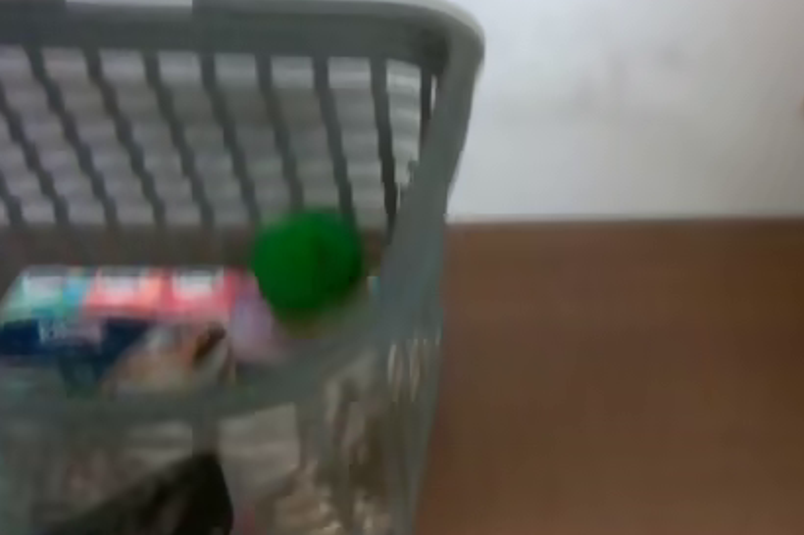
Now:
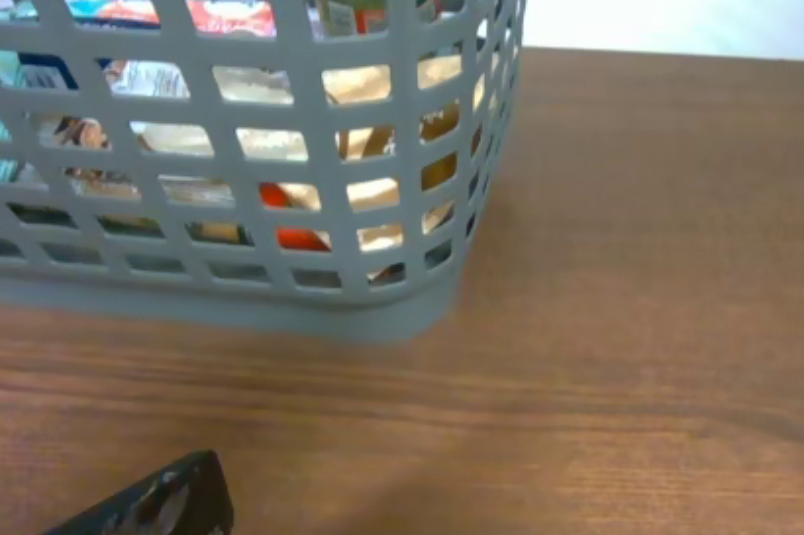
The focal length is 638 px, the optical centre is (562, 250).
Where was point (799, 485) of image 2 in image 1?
out of view
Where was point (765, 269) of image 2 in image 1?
[647, 484]
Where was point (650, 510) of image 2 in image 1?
out of view
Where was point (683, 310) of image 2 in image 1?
out of view
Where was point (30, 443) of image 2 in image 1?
out of view
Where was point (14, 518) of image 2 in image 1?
out of view
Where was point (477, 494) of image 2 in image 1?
out of view
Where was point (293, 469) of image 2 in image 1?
out of view
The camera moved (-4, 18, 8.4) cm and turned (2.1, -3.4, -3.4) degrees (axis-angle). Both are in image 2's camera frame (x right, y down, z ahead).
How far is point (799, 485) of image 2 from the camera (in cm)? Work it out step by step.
Same point in image 1: out of view, so can't triangulate
Depth ≈ 26.3 cm
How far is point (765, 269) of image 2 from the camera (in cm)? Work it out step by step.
Same point in image 1: (647, 484)
Lens distortion: small
With the camera's turn undone = (647, 484) rotated by (-2.1, 3.4, 3.4) degrees = (672, 519)
Parallax in y = 519 - 269 = 250 px
Pixels from centre = 519 - 250 = 269 px
Depth = (focal length * move down - pixels from centre * move ahead) / parallax = (638 * 18 - 269 * 8.4) / 250 = (11484 - 2259.6) / 250 = 9224.4 / 250 = 36.9 cm
